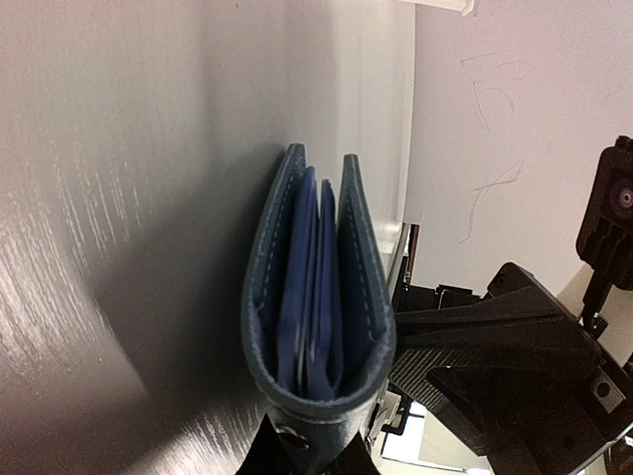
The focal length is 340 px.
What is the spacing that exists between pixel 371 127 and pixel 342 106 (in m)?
0.070

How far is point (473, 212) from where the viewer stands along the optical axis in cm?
63.1

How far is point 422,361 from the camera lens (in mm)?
99

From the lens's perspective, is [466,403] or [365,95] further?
[365,95]

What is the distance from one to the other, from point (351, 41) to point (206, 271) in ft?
0.424

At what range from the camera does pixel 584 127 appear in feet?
1.514

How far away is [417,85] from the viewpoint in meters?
0.553

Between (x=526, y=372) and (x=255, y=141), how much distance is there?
0.420ft

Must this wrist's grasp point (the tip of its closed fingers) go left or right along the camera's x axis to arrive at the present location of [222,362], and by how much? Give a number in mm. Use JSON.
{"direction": "left", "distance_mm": 22}

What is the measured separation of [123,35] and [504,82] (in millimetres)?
636

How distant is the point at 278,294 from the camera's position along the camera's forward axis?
0.061 m

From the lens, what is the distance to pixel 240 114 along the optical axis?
72mm

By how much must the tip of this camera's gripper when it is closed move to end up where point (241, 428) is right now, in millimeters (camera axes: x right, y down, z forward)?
(-21, 12, 4)

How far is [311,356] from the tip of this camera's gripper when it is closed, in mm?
54

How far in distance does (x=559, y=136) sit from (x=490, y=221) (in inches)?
8.92

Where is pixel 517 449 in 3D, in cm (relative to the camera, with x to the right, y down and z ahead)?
(8.6, 8.9, 9.9)

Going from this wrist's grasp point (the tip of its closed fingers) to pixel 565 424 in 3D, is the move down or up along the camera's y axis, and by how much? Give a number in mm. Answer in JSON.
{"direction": "down", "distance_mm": 24}

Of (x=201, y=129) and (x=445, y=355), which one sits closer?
(x=201, y=129)

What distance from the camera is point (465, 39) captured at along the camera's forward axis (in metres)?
0.480

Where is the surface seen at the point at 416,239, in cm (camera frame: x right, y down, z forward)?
(23.7, 1.8, 70.4)

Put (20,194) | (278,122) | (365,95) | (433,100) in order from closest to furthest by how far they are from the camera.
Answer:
(20,194)
(278,122)
(365,95)
(433,100)

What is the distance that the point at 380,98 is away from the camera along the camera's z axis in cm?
22.6

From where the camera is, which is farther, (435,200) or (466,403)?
(435,200)

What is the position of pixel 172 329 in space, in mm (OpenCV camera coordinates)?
(-26, 19, 61)

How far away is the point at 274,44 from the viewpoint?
7.8 cm

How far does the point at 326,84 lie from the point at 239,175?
6.7 centimetres

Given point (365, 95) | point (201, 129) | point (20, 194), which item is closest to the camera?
point (20, 194)
